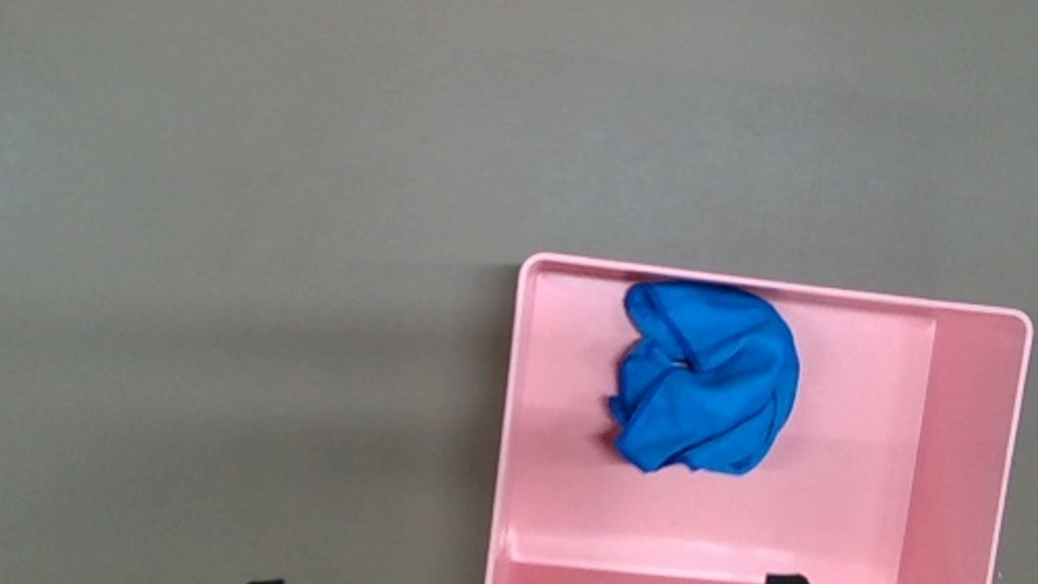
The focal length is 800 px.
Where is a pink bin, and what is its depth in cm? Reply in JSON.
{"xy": [873, 498], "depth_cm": 60.6}
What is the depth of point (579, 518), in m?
0.595
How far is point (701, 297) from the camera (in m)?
0.561
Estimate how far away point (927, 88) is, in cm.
58.0
